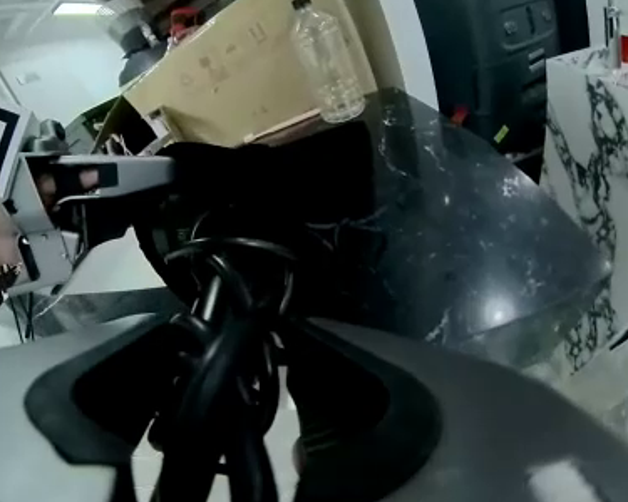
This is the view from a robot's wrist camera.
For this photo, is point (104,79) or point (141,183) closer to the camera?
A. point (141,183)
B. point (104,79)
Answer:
A. point (141,183)
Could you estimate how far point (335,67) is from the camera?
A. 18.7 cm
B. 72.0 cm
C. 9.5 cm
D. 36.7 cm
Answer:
D. 36.7 cm
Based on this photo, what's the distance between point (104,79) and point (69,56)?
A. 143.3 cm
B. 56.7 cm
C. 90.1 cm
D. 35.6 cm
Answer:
B. 56.7 cm
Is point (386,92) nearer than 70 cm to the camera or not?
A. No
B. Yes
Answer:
B. Yes
